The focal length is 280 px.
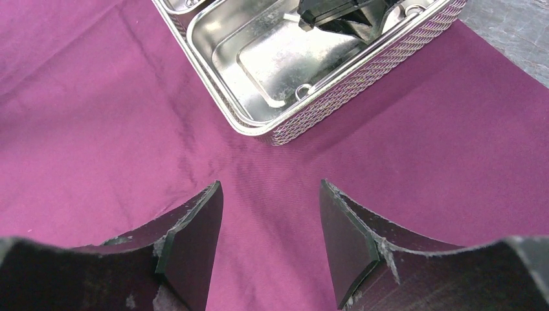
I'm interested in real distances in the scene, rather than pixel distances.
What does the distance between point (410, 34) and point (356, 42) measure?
0.078 m

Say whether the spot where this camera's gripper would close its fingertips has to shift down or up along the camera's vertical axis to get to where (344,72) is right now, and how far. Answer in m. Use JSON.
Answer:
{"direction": "up", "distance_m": 0.084}

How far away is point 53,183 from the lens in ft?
1.145

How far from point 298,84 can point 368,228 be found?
0.236m

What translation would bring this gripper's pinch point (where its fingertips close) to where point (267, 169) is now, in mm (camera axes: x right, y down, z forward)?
(-4, -4, 137)

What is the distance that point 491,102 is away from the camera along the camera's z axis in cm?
25.3

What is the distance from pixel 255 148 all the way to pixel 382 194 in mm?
132

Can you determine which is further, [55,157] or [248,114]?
[55,157]

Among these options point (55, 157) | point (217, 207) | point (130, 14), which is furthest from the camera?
point (130, 14)

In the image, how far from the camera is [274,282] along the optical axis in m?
0.254

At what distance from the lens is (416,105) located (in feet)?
0.880

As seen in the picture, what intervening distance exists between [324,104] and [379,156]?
73mm

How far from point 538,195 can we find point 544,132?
5.6cm

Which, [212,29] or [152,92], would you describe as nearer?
[212,29]

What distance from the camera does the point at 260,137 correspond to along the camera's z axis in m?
0.252

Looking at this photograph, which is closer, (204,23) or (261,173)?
(261,173)

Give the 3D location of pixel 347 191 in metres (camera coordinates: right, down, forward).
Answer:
(0.070, 0.033, 0.262)

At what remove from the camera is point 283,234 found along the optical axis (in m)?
0.264

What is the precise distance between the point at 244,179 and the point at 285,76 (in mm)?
120

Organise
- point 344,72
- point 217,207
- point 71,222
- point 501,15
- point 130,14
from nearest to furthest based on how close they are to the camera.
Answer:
1. point 217,207
2. point 344,72
3. point 501,15
4. point 71,222
5. point 130,14

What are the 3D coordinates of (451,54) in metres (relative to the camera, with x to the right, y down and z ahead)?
(0.176, -0.100, 0.274)

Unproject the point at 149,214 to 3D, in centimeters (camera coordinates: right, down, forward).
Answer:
(-13.4, 6.3, 30.3)

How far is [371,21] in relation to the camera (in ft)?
0.802

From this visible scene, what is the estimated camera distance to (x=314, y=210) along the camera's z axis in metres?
0.264

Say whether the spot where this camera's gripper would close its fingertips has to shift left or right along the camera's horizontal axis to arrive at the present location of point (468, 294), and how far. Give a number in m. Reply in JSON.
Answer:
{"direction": "right", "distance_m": 0.031}

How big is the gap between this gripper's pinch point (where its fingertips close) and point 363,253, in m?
0.077

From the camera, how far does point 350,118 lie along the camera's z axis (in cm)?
28.0
